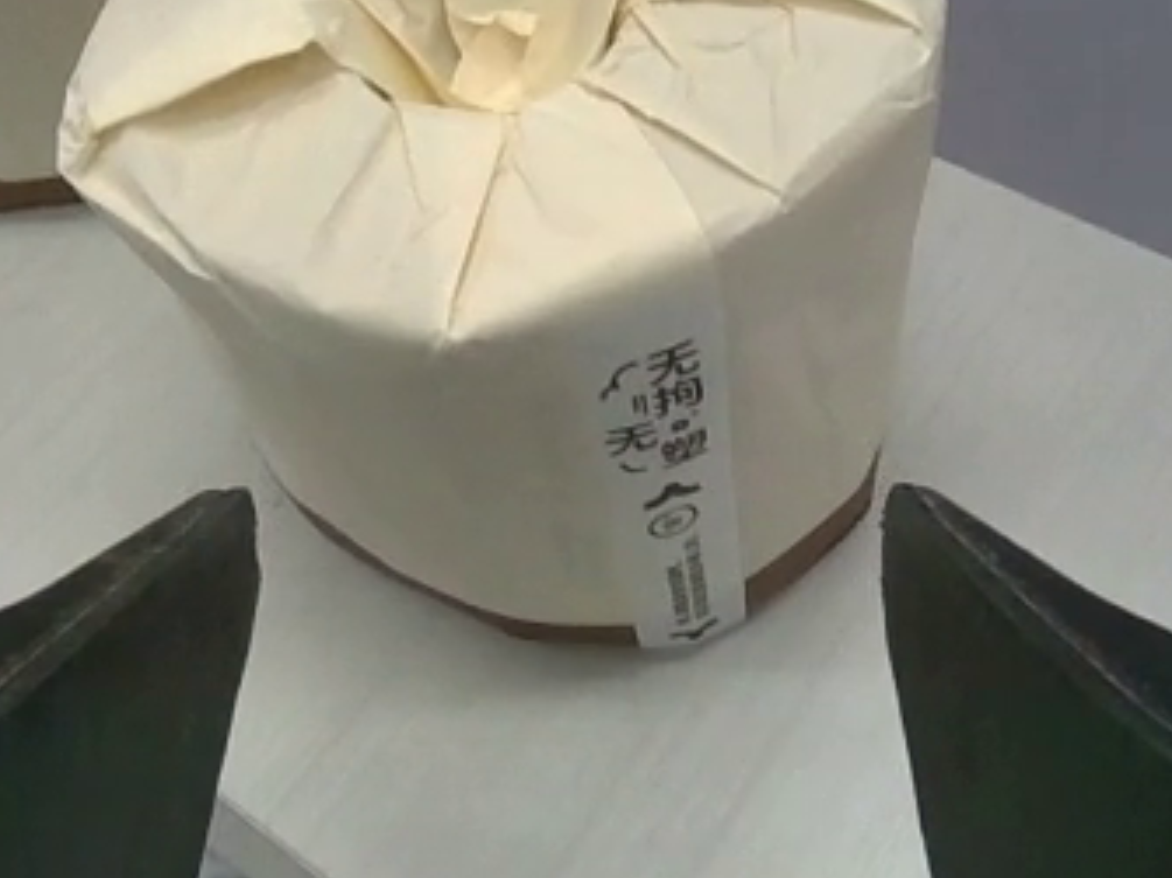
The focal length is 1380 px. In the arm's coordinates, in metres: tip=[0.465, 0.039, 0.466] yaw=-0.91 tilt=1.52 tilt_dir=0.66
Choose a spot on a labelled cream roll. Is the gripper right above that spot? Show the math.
Labelled cream roll: pixel (502, 96)
Spot straight below the gripper: (625, 822)
Offset right in the image: about -0.010 m
Offset up in the image: about 0.067 m
Image right, in the arm's axes = (cos(yaw), sin(yaw)) = (cos(-0.91), sin(-0.91)) = (0.614, -0.790)
Image up, in the arm's axes = (-sin(yaw), cos(yaw)) = (0.790, 0.614)
Move = offset right * image right + offset up * image up = -0.010 * (0.614, -0.790) + 0.067 * (0.790, 0.614) = (0.047, 0.049) m
New position = tip + move = (0.465, 0.039) + (0.047, 0.049) = (0.512, 0.088) m
Distance to move = sqrt(0.047^2 + 0.049^2) = 0.068 m
Lined up (within 0.02 m)? 0.068 >= 0.02, so no
